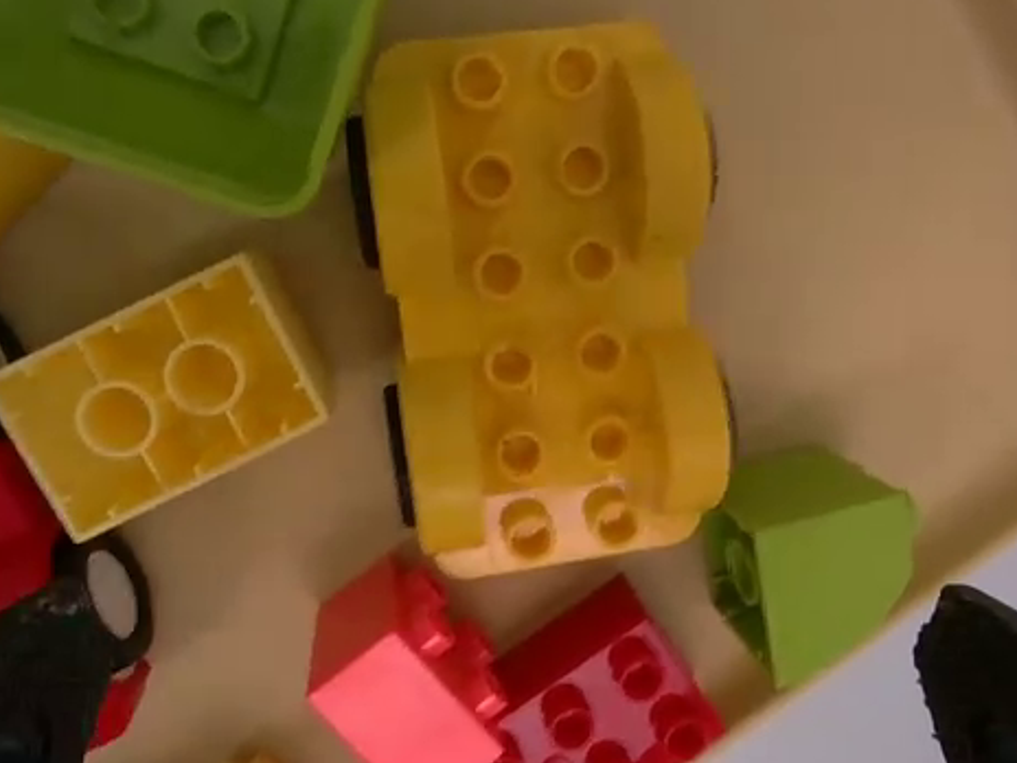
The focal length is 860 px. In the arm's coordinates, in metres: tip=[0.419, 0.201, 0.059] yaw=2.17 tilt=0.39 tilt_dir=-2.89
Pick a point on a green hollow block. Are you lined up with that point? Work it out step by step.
Green hollow block: at (807, 540)
Spot straight below the gripper: (466, 501)
Error right in the picture ≈ 0.063 m
Error up in the picture ≈ -0.011 m
Picture right, in the arm's axes = (cos(yaw), sin(yaw)) = (cos(2.17), sin(2.17)) = (-0.564, 0.826)
Picture up, in the arm's axes = (-sin(yaw), cos(yaw)) = (-0.826, -0.564)
Move = error right * picture right + error up * picture up = 0.063 * (-0.564, 0.826) + (-0.011) * (-0.826, -0.564) = (-0.026, 0.058) m
Goal = tip + move = (0.419, 0.201) + (-0.026, 0.058) = (0.393, 0.259) m
Length of the move = sqrt((-0.026)^2 + 0.058^2) = 0.064 m
Lined up (within 0.02 m)? 0.064 >= 0.02, so no
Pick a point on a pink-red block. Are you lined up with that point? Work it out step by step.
Pink-red block: at (404, 687)
Spot straight below the gripper: (466, 501)
Error right in the picture ≈ -0.011 m
Error up in the picture ≈ -0.034 m
Picture right, in the arm's axes = (cos(yaw), sin(yaw)) = (cos(2.17), sin(2.17)) = (-0.564, 0.826)
Picture up, in the arm's axes = (-sin(yaw), cos(yaw)) = (-0.826, -0.564)
Move = error right * picture right + error up * picture up = -0.011 * (-0.564, 0.826) + (-0.034) * (-0.826, -0.564) = (0.034, 0.010) m
Goal = tip + move = (0.419, 0.201) + (0.034, 0.010) = (0.453, 0.211) m
Length of the move = sqrt(0.034^2 + 0.010^2) = 0.035 m
Lined up (within 0.02 m)? 0.035 >= 0.02, so no
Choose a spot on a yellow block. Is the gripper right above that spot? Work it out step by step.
Yellow block: at (200, 380)
Spot straight below the gripper: (466, 501)
Error right in the picture ≈ -0.045 m
Error up in the picture ≈ 0.020 m
Picture right, in the arm's axes = (cos(yaw), sin(yaw)) = (cos(2.17), sin(2.17)) = (-0.564, 0.826)
Picture up, in the arm's axes = (-sin(yaw), cos(yaw)) = (-0.826, -0.564)
Move = error right * picture right + error up * picture up = -0.045 * (-0.564, 0.826) + 0.020 * (-0.826, -0.564) = (0.009, -0.048) m
Goal = tip + move = (0.419, 0.201) + (0.009, -0.048) = (0.428, 0.153) m
Length of the move = sqrt(0.009^2 + (-0.048)^2) = 0.049 m
Lined up (within 0.02 m)? 0.049 >= 0.02, so no
